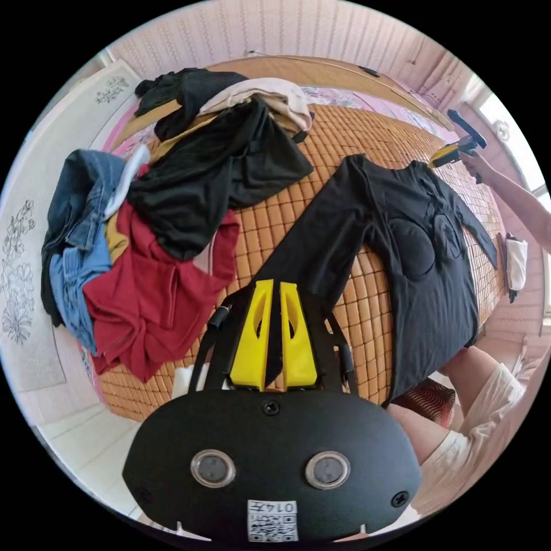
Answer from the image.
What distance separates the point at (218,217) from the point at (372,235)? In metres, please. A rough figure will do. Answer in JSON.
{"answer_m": 0.27}
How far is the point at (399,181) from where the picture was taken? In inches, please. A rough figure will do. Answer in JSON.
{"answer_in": 11}
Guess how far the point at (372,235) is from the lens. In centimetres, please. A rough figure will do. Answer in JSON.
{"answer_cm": 26}
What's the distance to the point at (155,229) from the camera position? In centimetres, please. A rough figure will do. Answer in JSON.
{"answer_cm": 25}
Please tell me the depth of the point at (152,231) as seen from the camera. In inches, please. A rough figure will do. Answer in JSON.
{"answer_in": 10}
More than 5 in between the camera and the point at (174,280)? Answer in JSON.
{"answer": true}
